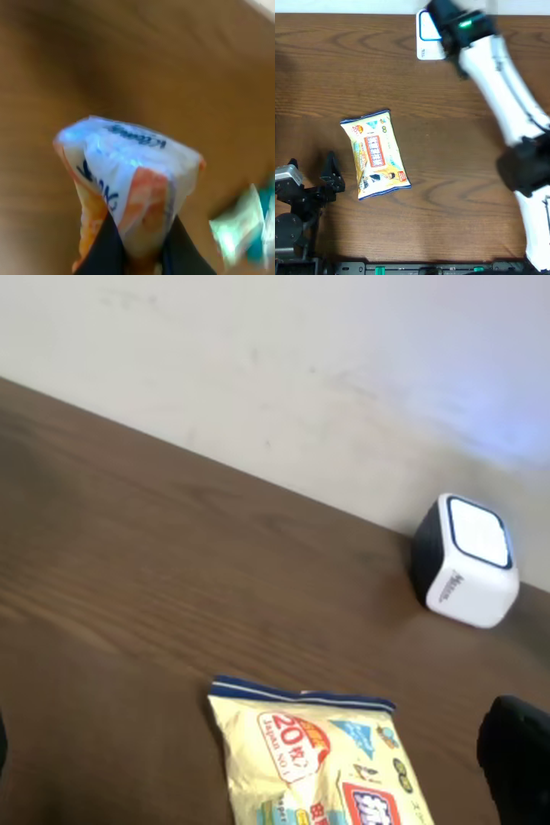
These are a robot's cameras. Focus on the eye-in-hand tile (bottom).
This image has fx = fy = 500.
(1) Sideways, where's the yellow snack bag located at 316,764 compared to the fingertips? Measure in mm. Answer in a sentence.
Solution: With respect to the gripper tips, the lateral displacement of the yellow snack bag located at 316,764 is 43 millimeters to the right.
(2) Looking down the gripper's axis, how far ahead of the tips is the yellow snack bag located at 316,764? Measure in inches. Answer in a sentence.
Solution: Moving straight along its axis, the tool tip reaches the level of the yellow snack bag located at 316,764 after 4.3 inches.
